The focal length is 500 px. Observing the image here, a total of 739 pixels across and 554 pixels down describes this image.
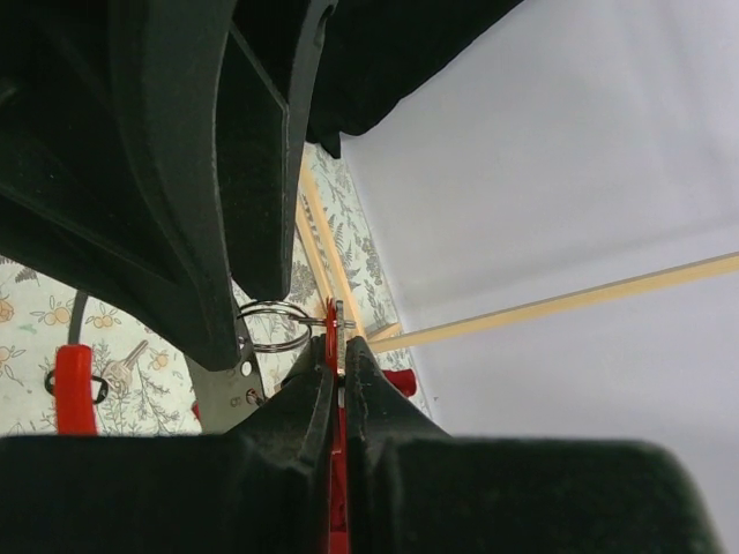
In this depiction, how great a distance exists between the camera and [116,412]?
0.391m

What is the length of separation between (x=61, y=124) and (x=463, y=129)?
696mm

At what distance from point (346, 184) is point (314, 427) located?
0.731m

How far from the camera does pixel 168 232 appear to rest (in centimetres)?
8.5

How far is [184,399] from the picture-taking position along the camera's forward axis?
0.447 metres

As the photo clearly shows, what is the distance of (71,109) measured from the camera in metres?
0.081

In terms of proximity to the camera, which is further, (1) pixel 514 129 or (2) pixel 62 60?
(1) pixel 514 129

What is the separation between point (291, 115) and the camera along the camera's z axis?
107 millimetres

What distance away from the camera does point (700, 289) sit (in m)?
0.623

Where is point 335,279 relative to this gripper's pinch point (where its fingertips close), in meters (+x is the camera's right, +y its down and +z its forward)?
(-0.035, -0.016, 0.486)

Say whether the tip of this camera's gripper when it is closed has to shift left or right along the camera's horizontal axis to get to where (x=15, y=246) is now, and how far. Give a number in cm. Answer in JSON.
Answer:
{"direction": "left", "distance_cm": 6.6}

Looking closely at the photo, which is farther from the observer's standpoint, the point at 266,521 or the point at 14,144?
the point at 14,144

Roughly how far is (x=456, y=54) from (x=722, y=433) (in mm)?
597

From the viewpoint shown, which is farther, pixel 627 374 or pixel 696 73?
pixel 627 374

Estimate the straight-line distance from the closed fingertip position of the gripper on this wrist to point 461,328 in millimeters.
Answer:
423

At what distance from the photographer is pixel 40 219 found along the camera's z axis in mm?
105

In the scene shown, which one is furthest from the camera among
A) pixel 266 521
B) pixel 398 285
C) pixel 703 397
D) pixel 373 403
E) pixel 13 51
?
pixel 398 285

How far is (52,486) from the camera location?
0.102 ft

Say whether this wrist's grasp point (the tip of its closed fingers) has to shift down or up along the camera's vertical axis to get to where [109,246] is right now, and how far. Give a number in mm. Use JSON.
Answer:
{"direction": "up", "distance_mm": 26}

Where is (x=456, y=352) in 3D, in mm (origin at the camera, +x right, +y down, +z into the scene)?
(137, 120, 801)

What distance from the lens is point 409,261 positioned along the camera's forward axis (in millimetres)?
811

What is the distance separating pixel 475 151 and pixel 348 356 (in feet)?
2.153

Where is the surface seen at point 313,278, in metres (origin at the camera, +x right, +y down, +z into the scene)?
(-0.074, 0.002, 0.654)

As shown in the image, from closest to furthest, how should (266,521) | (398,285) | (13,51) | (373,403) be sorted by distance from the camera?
(266,521)
(13,51)
(373,403)
(398,285)

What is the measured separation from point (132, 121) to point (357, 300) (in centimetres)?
66.5

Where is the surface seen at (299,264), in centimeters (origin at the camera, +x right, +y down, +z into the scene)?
(-9.0, -1.5, 63.8)

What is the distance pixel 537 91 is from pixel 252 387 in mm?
650
